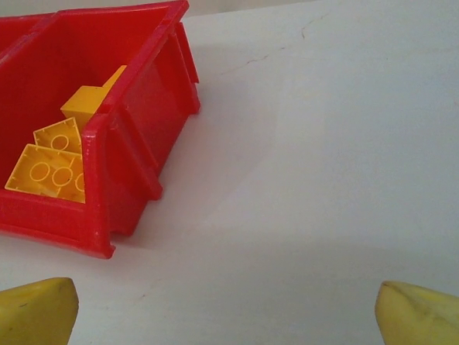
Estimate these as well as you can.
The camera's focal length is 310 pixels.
[request] Give the lateral move that would center the gripper on the yellow legos at (50, 167). Reply in plain English.
[reply] Close to 11.4 cm left.
[request] How much farther forward along the approach axis is the yellow legos at (50, 167) than the fingertips? Reply in plain English.
[reply] 11.0 cm ahead.
